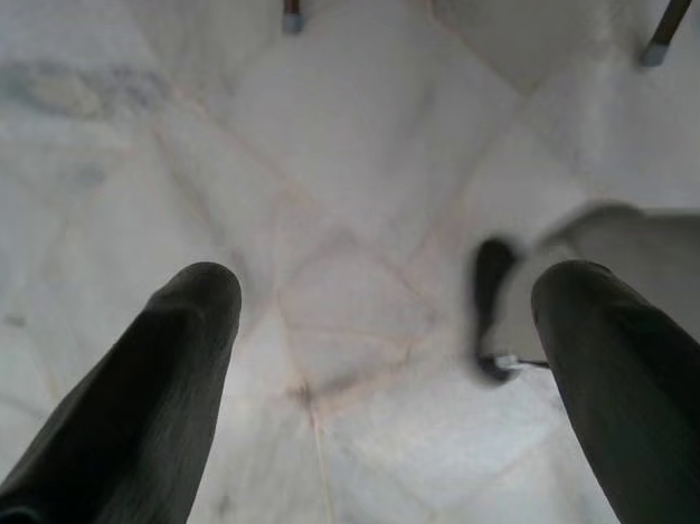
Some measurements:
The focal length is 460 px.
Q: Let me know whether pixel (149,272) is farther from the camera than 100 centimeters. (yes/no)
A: No.
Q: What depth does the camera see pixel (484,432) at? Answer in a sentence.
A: The camera is separated from pixel (484,432) by 57.8 centimeters.
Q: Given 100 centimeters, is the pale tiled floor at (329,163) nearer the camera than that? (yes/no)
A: Yes.
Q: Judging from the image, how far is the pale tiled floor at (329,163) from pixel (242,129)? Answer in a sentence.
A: The segment joining the pale tiled floor at (329,163) and pixel (242,129) has a length of 12.2 centimeters.
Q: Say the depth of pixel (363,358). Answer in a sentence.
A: From the viewpoint of this photo, pixel (363,358) is 58.8 centimeters away.
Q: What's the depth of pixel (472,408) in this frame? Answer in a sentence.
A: The depth of pixel (472,408) is 57.8 centimeters.
